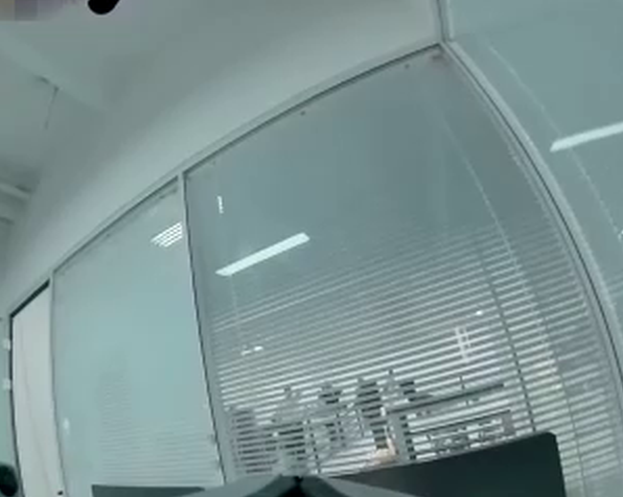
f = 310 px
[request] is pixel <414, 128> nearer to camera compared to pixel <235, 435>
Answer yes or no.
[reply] No
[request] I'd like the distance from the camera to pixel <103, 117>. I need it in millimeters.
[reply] Around 2057 millimeters.
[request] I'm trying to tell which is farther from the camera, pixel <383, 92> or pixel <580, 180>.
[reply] It's pixel <383, 92>.
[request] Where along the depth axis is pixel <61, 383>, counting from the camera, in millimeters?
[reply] Roughly 1330 millimeters.
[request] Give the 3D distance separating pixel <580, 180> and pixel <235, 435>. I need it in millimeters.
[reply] About 1268 millimeters.
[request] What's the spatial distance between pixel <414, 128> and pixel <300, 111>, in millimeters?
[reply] ~474 millimeters
